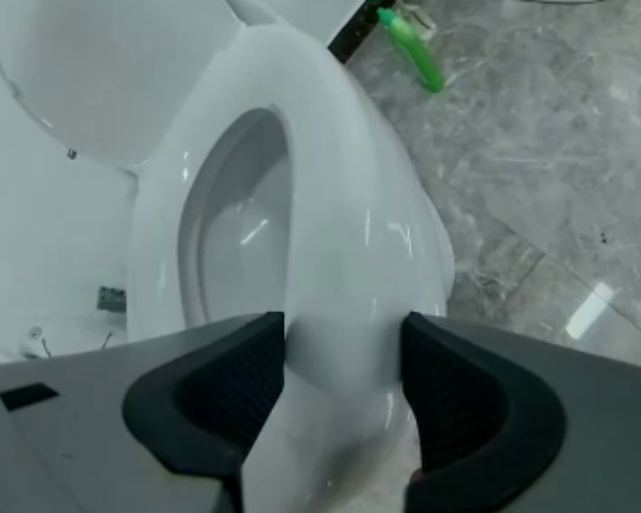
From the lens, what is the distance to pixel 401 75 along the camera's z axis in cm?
60.1

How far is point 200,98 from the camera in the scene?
0.328m

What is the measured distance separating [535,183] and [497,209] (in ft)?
0.268

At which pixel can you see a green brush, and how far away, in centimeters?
[408, 49], 42.3 centimeters

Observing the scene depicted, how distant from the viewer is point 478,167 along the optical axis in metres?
0.451

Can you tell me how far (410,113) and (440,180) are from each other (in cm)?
20.4

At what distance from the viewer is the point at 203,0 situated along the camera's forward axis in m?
0.258

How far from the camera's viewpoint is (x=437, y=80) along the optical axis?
49.6cm

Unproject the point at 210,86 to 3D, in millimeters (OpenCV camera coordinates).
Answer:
(-157, -221, 315)

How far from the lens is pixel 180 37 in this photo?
11.30 inches

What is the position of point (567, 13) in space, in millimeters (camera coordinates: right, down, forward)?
(545, -495, 298)

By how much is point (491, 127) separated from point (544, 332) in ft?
1.267

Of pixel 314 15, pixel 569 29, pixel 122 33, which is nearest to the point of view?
pixel 122 33

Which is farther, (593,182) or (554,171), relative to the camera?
(554,171)

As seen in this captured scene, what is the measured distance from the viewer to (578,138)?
32.4 centimetres

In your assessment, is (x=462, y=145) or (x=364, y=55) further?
(x=364, y=55)

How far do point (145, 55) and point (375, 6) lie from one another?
763 mm

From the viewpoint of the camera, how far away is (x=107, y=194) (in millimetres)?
733
